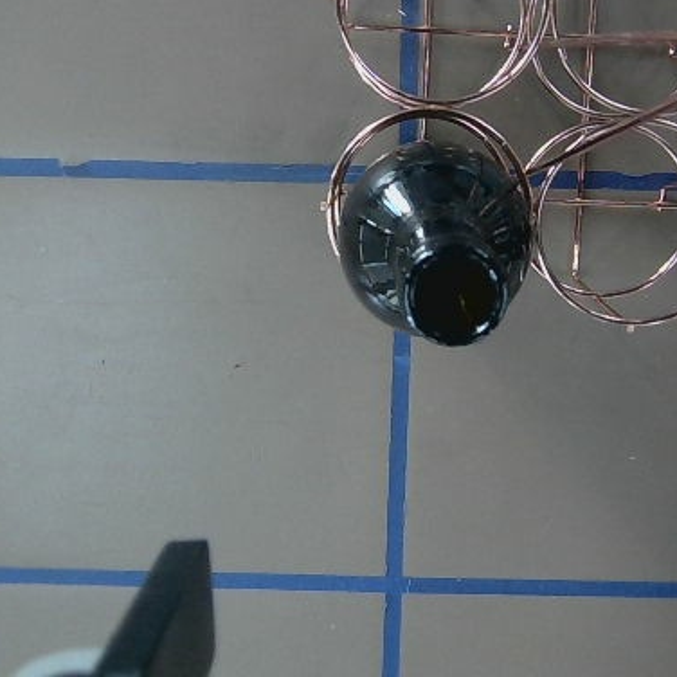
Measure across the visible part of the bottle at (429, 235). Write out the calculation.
Physical size ≈ 6.8 cm
Edges: (345, 204), (524, 271)
Size in pixels = √((524 − 345)² + (271 − 204)²) = 191 px
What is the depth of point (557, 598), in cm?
48.8
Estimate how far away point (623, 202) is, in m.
0.45
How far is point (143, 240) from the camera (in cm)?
46.0
